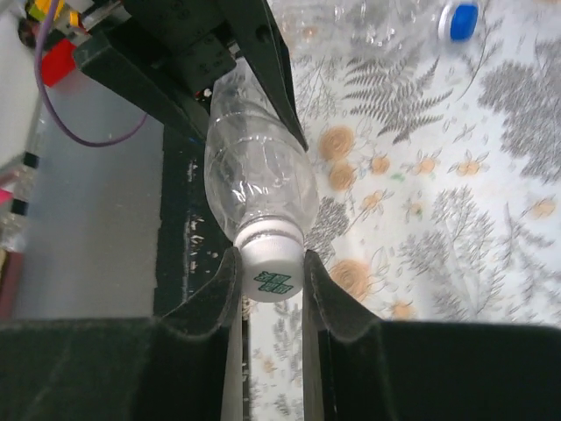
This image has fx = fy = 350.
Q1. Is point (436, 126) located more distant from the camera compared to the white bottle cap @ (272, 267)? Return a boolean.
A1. true

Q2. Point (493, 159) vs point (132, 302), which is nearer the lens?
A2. point (493, 159)

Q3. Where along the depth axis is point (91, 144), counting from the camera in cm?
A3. 48.7 cm

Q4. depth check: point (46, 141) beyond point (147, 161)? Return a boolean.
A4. true

